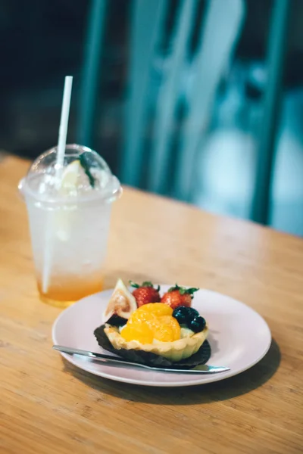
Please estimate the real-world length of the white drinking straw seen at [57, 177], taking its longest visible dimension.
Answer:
The estimated length of the white drinking straw seen at [57, 177] is 190 mm.
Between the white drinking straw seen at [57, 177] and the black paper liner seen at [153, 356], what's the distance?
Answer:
Between the white drinking straw seen at [57, 177] and the black paper liner seen at [153, 356], the distance is 203 mm.
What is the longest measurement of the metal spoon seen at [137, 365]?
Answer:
Lengthwise, the metal spoon seen at [137, 365] comes in at around 139 mm.
